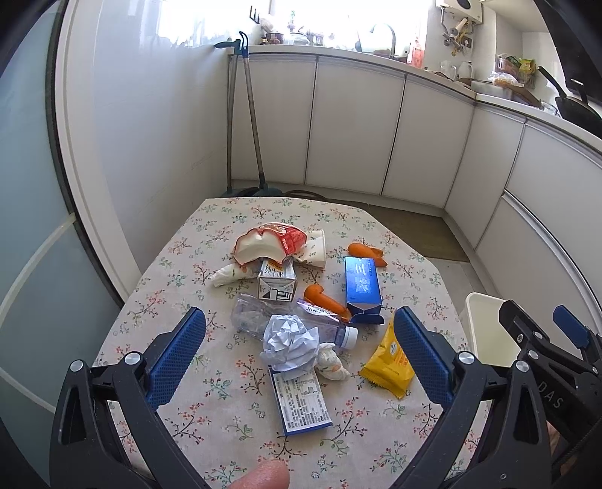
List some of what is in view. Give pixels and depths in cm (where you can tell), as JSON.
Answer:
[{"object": "clear plastic bottle", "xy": [252, 316]}, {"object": "floral-cloth table", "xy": [414, 271], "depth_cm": 45.8}, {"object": "crumpled paper ball", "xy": [289, 339], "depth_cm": 22.7}, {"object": "yellow packet", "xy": [391, 363], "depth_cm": 28.0}, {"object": "glass panel", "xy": [34, 233]}, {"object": "flat label card", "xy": [301, 400], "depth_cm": 23.4}]

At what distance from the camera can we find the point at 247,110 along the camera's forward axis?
929mm

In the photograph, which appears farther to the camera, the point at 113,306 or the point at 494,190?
the point at 494,190

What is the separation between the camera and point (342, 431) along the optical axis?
0.706ft

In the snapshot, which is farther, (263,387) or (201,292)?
(201,292)

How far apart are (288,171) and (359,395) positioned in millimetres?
1045

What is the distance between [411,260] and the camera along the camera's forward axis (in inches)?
19.28

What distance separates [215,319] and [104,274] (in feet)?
0.717

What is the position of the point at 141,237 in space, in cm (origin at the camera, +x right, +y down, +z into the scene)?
(-44.0, -2.4, 53.4)

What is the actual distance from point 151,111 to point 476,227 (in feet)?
4.271

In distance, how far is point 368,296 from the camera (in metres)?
0.343

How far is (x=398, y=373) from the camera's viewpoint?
26.7cm

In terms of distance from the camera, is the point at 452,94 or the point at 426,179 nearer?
the point at 452,94

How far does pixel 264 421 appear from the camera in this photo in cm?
22.1

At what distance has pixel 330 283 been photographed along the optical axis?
0.415 meters

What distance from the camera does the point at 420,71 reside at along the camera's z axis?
711 mm

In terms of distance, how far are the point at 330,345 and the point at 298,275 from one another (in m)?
0.174

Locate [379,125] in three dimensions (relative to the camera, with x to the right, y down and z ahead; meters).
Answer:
(0.361, -0.556, 0.924)
